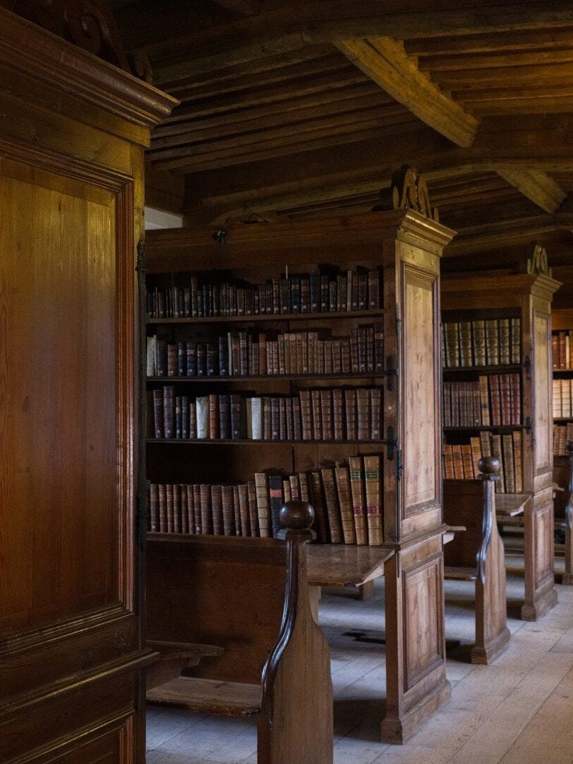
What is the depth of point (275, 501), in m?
4.79
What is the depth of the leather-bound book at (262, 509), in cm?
480.1
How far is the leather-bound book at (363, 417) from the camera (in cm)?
471.1
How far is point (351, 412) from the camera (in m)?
4.75
